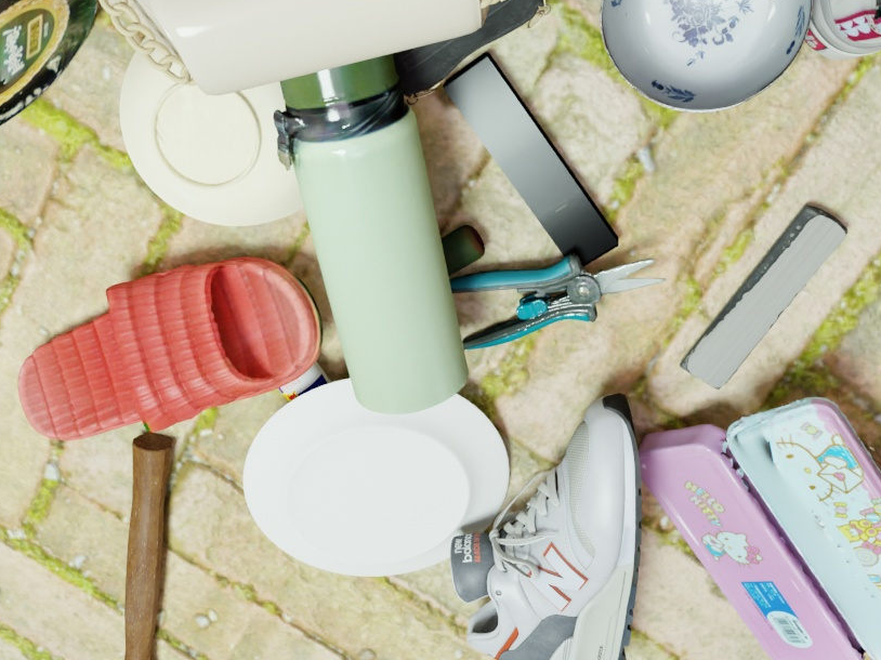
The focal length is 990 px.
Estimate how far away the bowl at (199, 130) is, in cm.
61.7
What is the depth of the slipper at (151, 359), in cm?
67.2
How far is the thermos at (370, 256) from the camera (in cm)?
58.9
